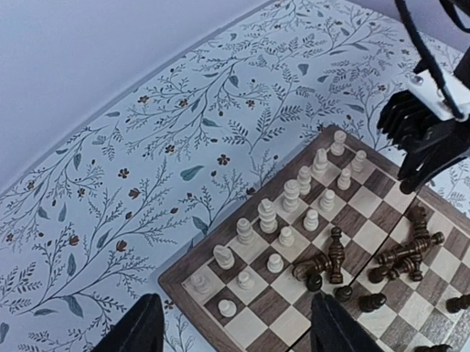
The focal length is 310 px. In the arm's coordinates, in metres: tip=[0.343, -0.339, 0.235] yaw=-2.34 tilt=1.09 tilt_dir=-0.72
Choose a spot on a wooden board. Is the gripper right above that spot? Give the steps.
Wooden board: pixel (263, 339)
Where the gripper would land: (260, 338)
Offset right in the image ≈ 0.002 m
Offset up in the image ≈ -0.001 m
Image right, in the arm's axes = (cos(yaw), sin(yaw)) = (cos(-2.34), sin(-2.34)) = (-0.696, -0.718)
Image up, in the arm's axes = (-sin(yaw), cos(yaw)) = (0.718, -0.696)
Move = offset right · image right + offset up · image up = 0.002 · (-0.696, -0.718) + (-0.001) · (0.718, -0.696) = (-0.002, -0.001) m
New position = tip + move = (0.343, -0.339) + (-0.002, -0.001) = (0.341, -0.340) m
Length of the move = √((-0.002)² + (-0.001)²) = 0.002 m
Lined up (within 0.02 m)? 0.002 < 0.02, so yes
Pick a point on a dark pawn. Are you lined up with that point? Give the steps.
Dark pawn: pixel (454, 304)
Where the gripper would land: (260, 338)
Offset right in the image ≈ 0.193 m
Offset up in the image ≈ 0.003 m
Image right, in the arm's axes = (cos(yaw), sin(yaw)) = (cos(-2.34), sin(-2.34)) = (-0.696, -0.718)
Image up, in the arm's axes = (-sin(yaw), cos(yaw)) = (0.718, -0.696)
Move = offset right · image right + offset up · image up = 0.193 · (-0.696, -0.718) + 0.003 · (0.718, -0.696) = (-0.132, -0.141) m
New position = tip + move = (0.343, -0.339) + (-0.132, -0.141) = (0.211, -0.480) m
Length of the move = √((-0.132)² + (-0.141)²) = 0.193 m
Lined up (within 0.02 m)? 0.193 ≥ 0.02, so no
